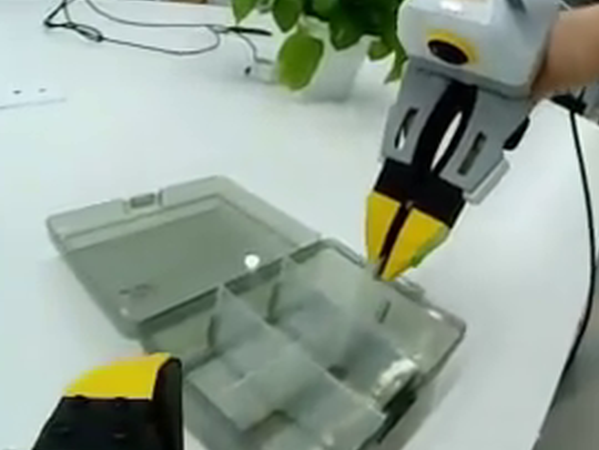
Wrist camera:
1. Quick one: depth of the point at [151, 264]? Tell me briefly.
Looking through the camera, the point at [151, 264] is about 28.8 cm away.
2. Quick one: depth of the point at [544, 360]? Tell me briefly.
Looking through the camera, the point at [544, 360] is about 32.6 cm away.
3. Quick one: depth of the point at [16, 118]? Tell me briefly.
Looking through the camera, the point at [16, 118] is about 42.5 cm away.
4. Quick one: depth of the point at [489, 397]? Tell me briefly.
Looking through the camera, the point at [489, 397] is about 28.5 cm away.
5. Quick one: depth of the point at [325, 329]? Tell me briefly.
Looking through the camera, the point at [325, 329] is about 31.4 cm away.
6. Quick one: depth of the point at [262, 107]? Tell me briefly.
Looking through the camera, the point at [262, 107] is about 64.5 cm away.
